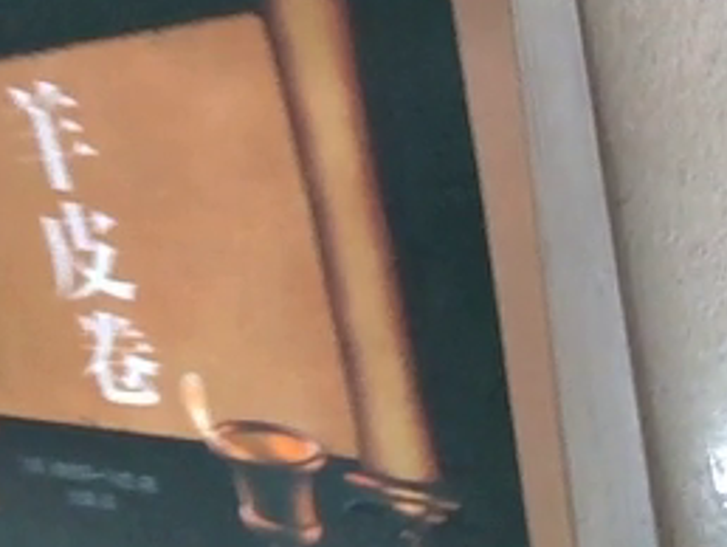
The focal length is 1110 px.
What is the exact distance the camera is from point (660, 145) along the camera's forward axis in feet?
0.436

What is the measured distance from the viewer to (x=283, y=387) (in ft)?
0.486

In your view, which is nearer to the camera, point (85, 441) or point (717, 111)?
point (717, 111)

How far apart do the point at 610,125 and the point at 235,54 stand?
46 millimetres

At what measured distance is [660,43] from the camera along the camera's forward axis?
0.420 ft

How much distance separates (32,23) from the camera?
5.63 inches

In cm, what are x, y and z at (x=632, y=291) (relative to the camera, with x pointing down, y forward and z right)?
(0.2, 14.2, 3.4)

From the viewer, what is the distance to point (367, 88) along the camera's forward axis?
0.122 meters

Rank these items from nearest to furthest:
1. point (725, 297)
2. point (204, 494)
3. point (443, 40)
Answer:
point (443, 40), point (725, 297), point (204, 494)

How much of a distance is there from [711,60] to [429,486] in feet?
0.202

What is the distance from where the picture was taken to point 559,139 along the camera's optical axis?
0.442 feet

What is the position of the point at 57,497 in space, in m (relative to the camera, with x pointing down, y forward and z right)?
(0.037, 0.186, -0.051)

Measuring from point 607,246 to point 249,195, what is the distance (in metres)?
0.045

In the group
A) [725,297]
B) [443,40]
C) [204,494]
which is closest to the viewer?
[443,40]

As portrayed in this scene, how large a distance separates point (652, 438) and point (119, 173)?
0.079 m

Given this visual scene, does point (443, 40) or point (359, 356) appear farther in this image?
point (359, 356)

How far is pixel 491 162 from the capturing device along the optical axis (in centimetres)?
11.8

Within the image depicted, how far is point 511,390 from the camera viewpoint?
0.128 metres

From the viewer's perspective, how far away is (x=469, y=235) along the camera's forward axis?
0.402 feet

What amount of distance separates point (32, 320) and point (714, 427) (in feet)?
0.328

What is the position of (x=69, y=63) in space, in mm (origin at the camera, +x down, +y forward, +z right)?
(-27, 143, -39)

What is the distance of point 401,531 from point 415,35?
0.066 m

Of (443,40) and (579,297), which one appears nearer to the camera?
(443,40)
